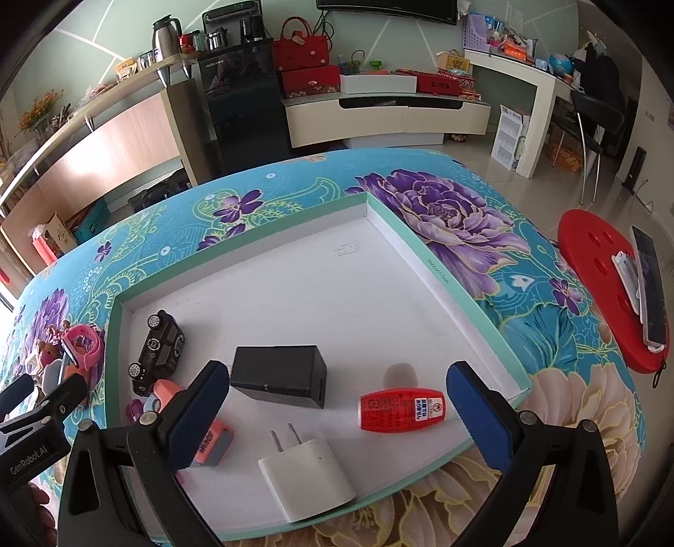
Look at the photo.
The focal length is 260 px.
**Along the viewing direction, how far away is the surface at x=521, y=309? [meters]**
about 0.184 m

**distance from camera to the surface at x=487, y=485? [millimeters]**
about 109 mm

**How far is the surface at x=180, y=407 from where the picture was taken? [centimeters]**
about 6.9 cm

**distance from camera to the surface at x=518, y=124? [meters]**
about 0.983 m

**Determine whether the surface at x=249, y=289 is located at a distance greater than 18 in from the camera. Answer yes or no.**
no

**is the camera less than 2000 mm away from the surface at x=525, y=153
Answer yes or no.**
yes

